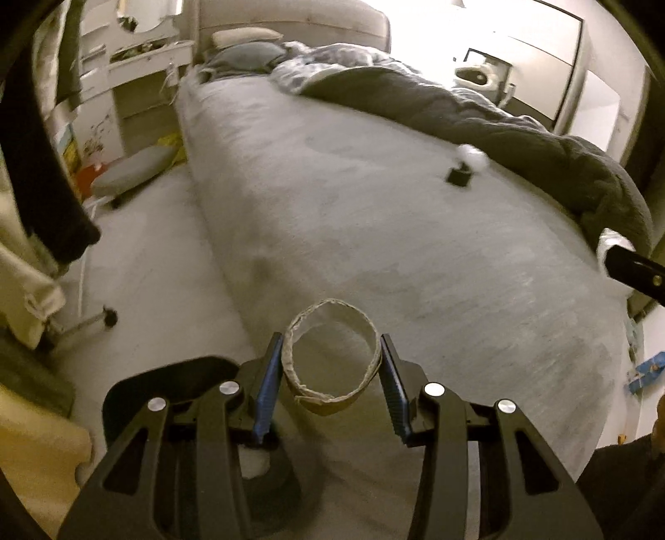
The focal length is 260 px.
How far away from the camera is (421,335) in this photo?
0.15m

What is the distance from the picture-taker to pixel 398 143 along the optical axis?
32.7cm

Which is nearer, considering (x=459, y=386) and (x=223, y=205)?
(x=459, y=386)

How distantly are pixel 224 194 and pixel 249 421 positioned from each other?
1.172 ft

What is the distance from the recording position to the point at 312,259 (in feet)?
0.63

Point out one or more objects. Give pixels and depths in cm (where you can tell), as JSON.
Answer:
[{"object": "dark bin-like container", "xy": [174, 386], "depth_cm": 25.3}, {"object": "brown cardboard ring", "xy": [330, 359]}, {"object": "wad", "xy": [471, 156], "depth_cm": 29.1}]

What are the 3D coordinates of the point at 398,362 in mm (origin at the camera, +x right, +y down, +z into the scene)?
(27, 34, 93)

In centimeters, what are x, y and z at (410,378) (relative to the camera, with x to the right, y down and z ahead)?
(2.9, 3.8, 8.5)

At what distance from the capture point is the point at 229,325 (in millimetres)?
583

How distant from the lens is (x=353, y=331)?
0.412 ft

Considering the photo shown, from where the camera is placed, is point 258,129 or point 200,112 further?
point 200,112

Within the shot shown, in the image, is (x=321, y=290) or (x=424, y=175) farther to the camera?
(x=424, y=175)

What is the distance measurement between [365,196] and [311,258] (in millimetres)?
81

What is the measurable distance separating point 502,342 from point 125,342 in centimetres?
76.0

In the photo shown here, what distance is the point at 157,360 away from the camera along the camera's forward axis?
1.612 feet

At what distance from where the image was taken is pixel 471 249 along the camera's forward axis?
190 mm

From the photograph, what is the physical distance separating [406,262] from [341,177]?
120 millimetres

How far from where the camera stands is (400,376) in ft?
0.28
